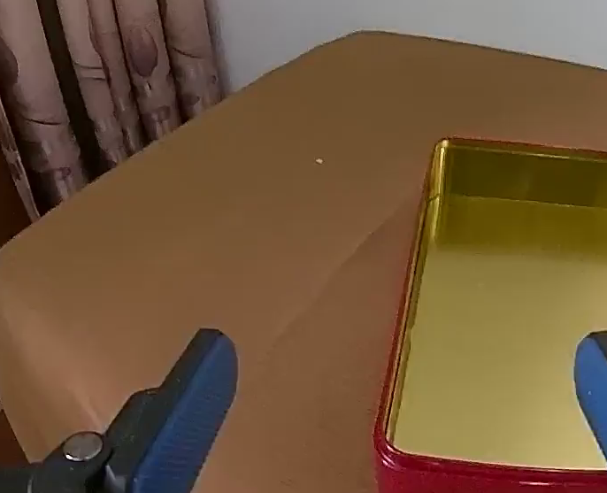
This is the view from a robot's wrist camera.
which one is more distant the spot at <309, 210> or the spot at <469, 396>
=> spot at <309, 210>
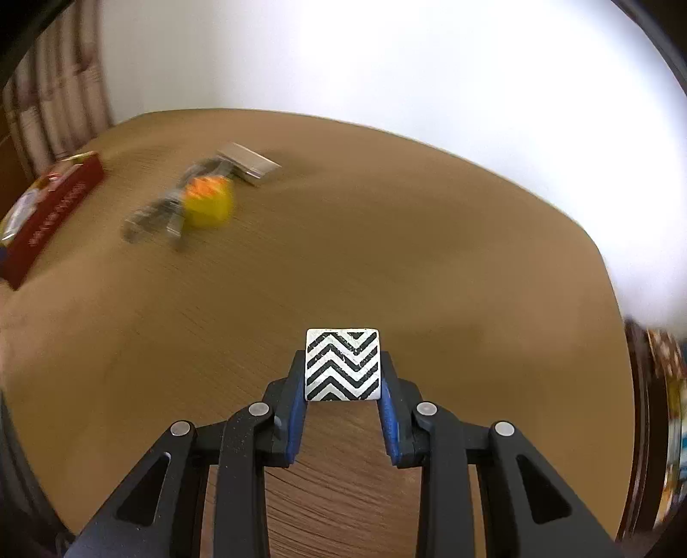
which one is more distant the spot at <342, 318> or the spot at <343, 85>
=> spot at <343, 85>
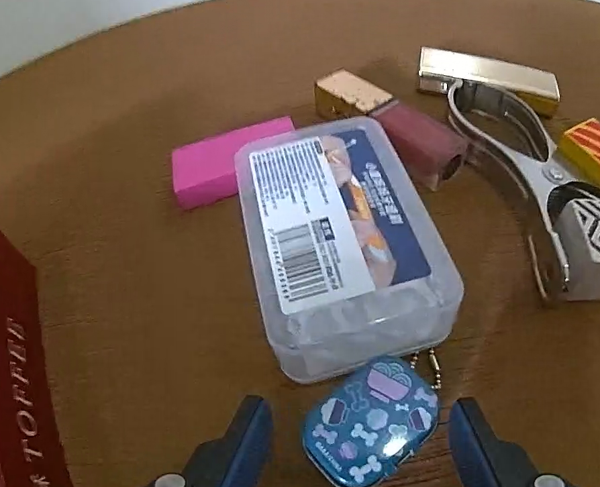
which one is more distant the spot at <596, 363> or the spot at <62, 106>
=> spot at <62, 106>
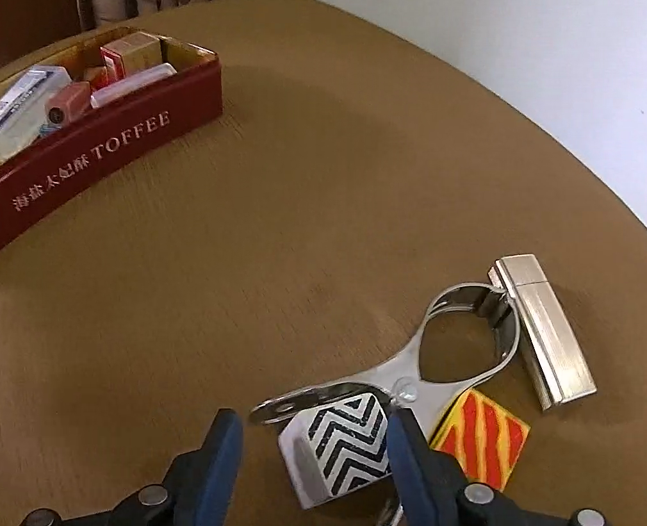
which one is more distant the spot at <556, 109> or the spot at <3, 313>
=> spot at <556, 109>
